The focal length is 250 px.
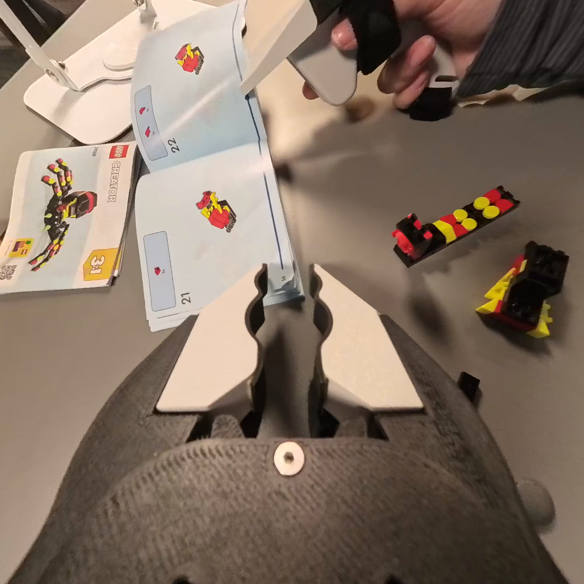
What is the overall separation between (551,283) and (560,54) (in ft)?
0.494

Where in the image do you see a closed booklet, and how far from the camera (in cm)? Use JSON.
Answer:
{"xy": [63, 214], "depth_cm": 19.9}

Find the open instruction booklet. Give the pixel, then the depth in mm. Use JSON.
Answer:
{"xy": [205, 205], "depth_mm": 180}

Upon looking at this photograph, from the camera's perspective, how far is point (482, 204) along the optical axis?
0.154 meters

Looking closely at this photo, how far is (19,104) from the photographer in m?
0.273

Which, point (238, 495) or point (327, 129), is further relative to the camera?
point (327, 129)

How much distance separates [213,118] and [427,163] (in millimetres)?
164

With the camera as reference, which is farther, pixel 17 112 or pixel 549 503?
pixel 17 112

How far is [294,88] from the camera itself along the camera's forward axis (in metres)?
0.228

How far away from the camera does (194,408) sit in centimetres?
6.3

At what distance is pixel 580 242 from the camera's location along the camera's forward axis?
0.148 m

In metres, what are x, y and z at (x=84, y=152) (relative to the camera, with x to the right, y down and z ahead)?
(-0.179, -0.120, 0.211)

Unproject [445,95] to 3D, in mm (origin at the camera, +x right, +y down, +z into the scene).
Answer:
(114, -146, 183)

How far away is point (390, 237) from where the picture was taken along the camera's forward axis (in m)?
0.165

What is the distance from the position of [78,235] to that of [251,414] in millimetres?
192

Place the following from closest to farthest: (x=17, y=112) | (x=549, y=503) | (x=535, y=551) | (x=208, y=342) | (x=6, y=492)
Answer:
(x=535, y=551) → (x=208, y=342) → (x=549, y=503) → (x=6, y=492) → (x=17, y=112)

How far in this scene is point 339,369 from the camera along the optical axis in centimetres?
7.4

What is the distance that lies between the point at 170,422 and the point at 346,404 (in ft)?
0.149

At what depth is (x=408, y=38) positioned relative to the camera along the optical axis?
0.162 meters
